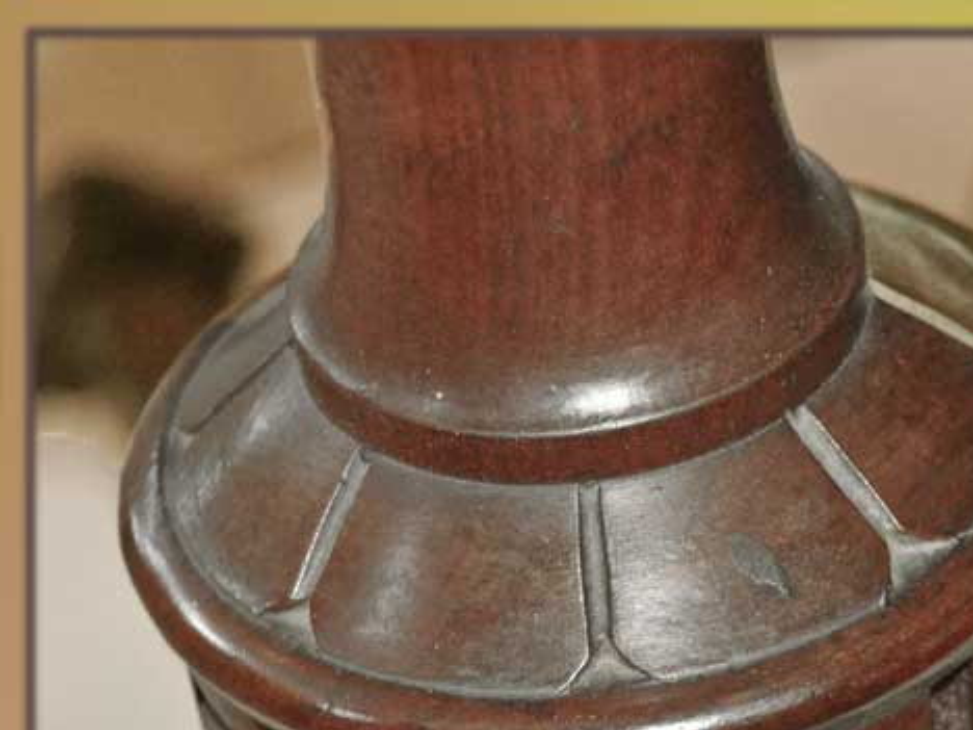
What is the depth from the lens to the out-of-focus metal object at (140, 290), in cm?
103.0
